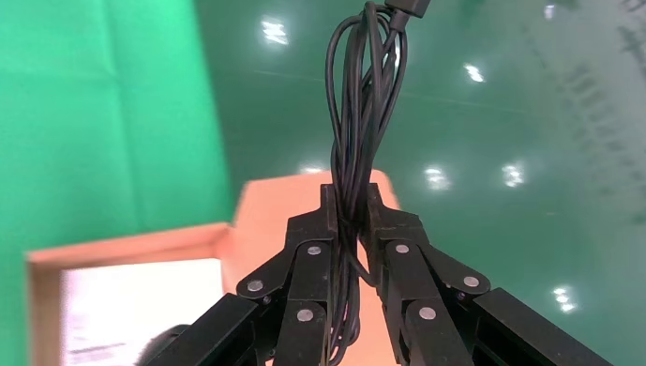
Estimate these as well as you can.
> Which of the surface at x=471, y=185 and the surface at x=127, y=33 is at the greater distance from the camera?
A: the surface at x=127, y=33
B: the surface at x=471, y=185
B: the surface at x=471, y=185
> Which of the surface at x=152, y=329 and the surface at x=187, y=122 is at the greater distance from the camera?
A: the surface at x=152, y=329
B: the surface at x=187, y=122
B: the surface at x=187, y=122
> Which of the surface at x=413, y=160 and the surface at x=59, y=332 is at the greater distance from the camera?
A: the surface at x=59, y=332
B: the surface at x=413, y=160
B: the surface at x=413, y=160
